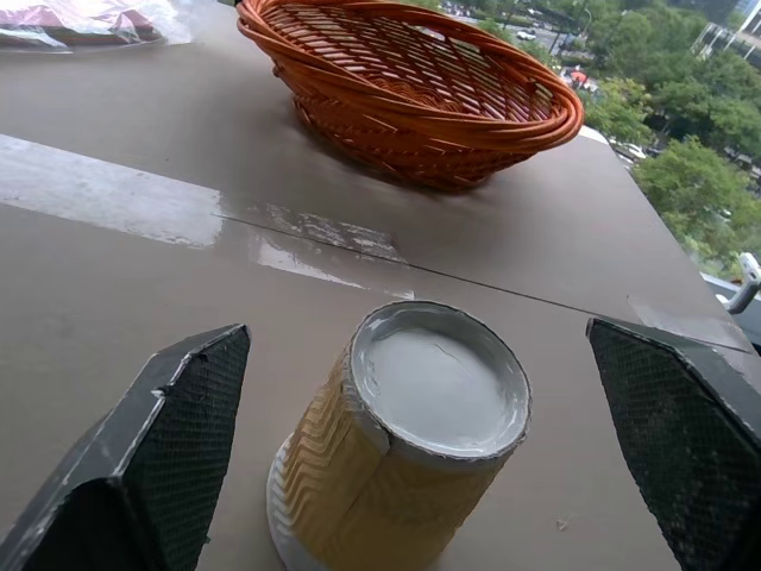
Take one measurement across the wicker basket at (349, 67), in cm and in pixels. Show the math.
True size ~ 24.0 cm
Endpoints: (238, 23), (550, 148)
Apparent size = sqrt((550 - 238)**2 + (148 - 23)**2) = 336 px
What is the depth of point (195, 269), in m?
0.219
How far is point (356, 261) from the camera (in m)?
0.255
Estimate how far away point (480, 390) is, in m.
0.117
